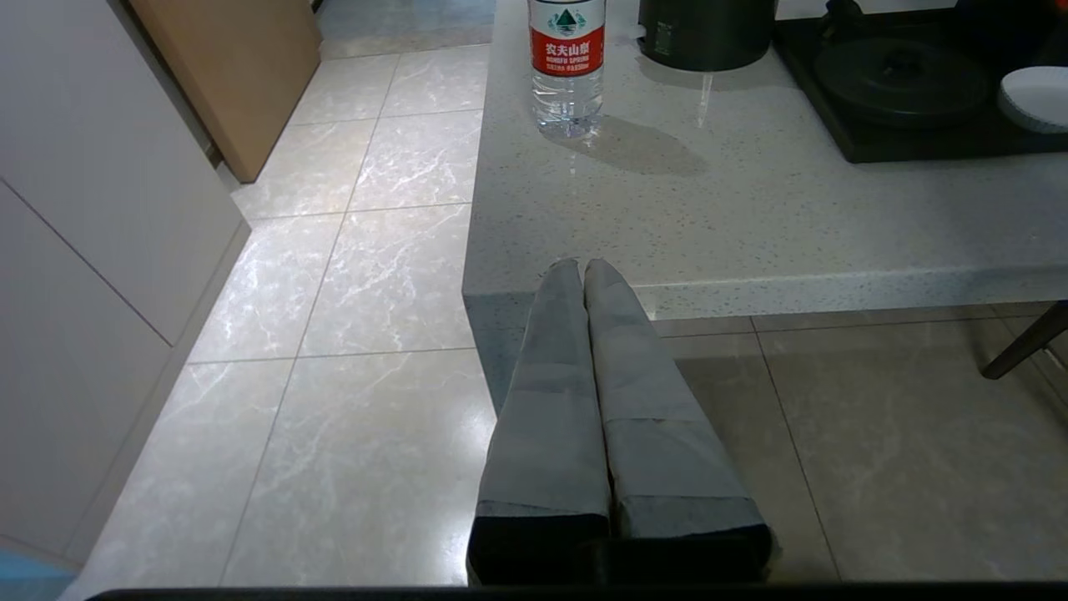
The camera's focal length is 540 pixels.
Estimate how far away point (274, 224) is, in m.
1.840
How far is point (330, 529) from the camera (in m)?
1.131
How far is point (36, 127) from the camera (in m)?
1.072
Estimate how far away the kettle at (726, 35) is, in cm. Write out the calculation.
Physical span ≈ 12.8 cm
Endpoints: (645, 35), (771, 35)
Span in pixels = 771 − 645 = 126 px
Depth = focal length × physical span / span in pixels = 540 × 12.8 / 126 = 54.9 cm
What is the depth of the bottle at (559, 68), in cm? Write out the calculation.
Physical span ≈ 5.8 cm
Endpoints: (532, 68), (602, 68)
Span in pixels = 602 − 532 = 70 px
Depth = focal length × physical span / span in pixels = 540 × 5.8 / 70 = 44.7 cm
